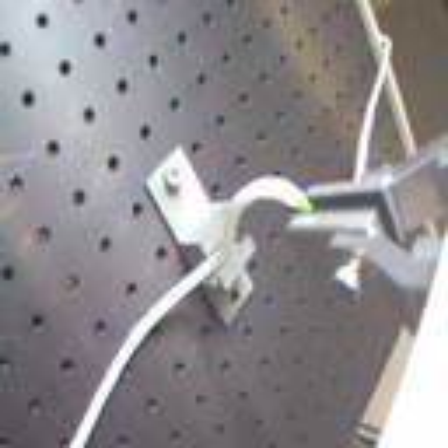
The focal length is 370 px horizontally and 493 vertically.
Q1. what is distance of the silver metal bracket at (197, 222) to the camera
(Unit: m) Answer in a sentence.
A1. The estimated depth of the silver metal bracket at (197, 222) from the camera is 0.220 m.

